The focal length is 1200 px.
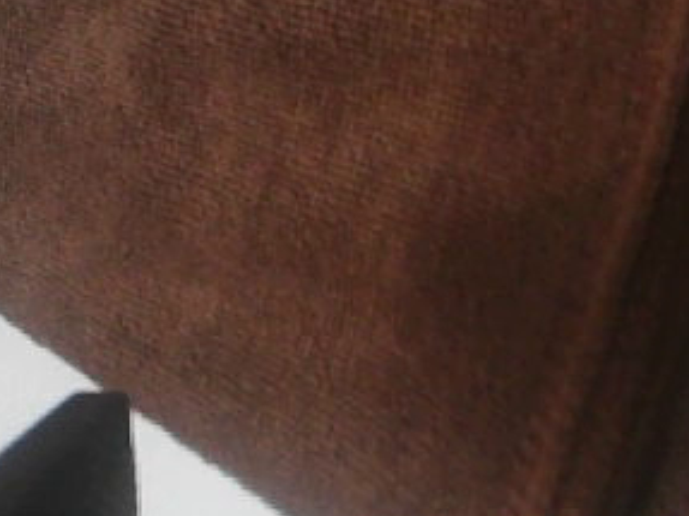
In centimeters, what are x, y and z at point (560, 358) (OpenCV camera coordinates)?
(2.5, 1.2, 13.7)

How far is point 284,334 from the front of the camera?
6.40 inches

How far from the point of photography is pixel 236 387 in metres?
0.170

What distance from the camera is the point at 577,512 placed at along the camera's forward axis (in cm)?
14.3

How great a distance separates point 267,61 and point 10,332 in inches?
4.07

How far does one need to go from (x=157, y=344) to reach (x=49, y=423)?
68 mm

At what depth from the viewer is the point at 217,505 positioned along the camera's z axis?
0.209m

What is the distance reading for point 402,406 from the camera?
15.2 cm

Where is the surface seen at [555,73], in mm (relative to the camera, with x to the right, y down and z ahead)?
(23, -20, 130)

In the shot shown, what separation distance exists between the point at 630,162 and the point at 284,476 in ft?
0.222

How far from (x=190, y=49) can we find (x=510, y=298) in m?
0.057

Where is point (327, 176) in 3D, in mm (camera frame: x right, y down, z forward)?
(-2, -10, 153)

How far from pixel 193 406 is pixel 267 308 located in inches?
0.86

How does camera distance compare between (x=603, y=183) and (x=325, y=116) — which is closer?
(x=603, y=183)

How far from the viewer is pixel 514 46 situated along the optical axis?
5.23 inches

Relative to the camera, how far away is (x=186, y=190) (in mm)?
169

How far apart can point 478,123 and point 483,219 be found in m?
0.011

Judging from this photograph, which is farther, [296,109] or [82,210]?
[82,210]

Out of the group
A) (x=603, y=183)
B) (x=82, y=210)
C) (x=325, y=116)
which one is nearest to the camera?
(x=603, y=183)

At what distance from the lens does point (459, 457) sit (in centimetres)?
14.7

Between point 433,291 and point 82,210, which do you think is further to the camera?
point 82,210

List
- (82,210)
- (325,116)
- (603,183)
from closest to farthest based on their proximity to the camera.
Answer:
(603,183), (325,116), (82,210)

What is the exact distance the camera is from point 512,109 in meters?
0.135
